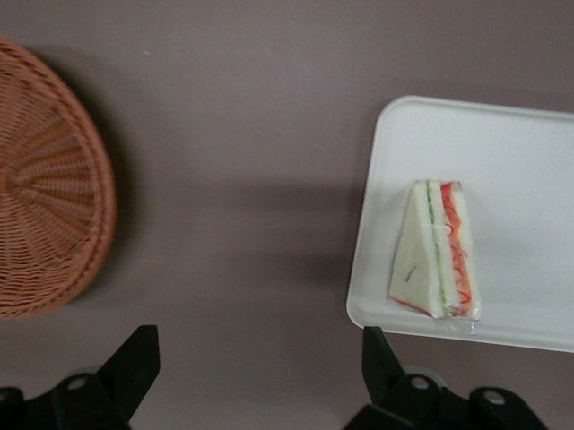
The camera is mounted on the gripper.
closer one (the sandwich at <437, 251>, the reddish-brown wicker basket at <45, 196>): the sandwich
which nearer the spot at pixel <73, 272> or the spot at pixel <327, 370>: the spot at pixel <73, 272>
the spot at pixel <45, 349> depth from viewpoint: 447 mm
